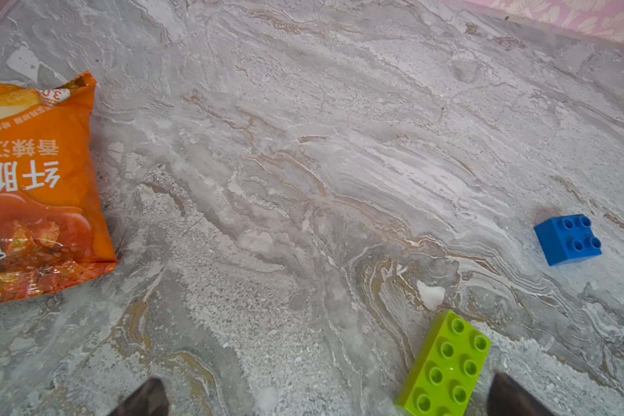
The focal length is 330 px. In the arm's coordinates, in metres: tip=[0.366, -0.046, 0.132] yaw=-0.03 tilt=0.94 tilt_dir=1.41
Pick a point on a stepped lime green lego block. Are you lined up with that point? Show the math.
Stepped lime green lego block: at (452, 357)
Spot straight below the gripper: (295, 385)
Gap right in the picture ≈ 0.093 m
Gap up in the picture ≈ 0.014 m
Picture right, in the arm's axes = (cos(yaw), sin(yaw)) = (cos(-0.03), sin(-0.03)) = (1.000, -0.030)
Picture up, in the arm's axes = (-sin(yaw), cos(yaw)) = (0.030, 1.000)
Move = gap right · picture right + gap up · picture up = 0.093 · (1.000, -0.030) + 0.014 · (0.030, 1.000) = (0.093, 0.011) m
Target = tip + move = (0.366, -0.046) + (0.093, 0.011) = (0.459, -0.035) m
Distance to move = √(0.093² + 0.011²) = 0.094 m
Lined up (within 0.02 m)? 0.094 ≥ 0.02, so no
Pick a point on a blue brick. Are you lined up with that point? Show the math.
Blue brick: at (570, 242)
Spot straight below the gripper: (295, 385)
Gap right in the picture ≈ 0.198 m
Gap up in the picture ≈ 0.087 m
Picture right, in the arm's axes = (cos(yaw), sin(yaw)) = (cos(-0.03), sin(-0.03)) = (1.000, -0.030)
Picture up, in the arm's axes = (-sin(yaw), cos(yaw)) = (0.030, 1.000)
Move = gap right · picture right + gap up · picture up = 0.198 · (1.000, -0.030) + 0.087 · (0.030, 1.000) = (0.201, 0.081) m
Target = tip + move = (0.366, -0.046) + (0.201, 0.081) = (0.567, 0.035) m
Distance to move = √(0.201² + 0.081²) = 0.217 m
Lined up (within 0.02 m)? 0.217 ≥ 0.02, so no
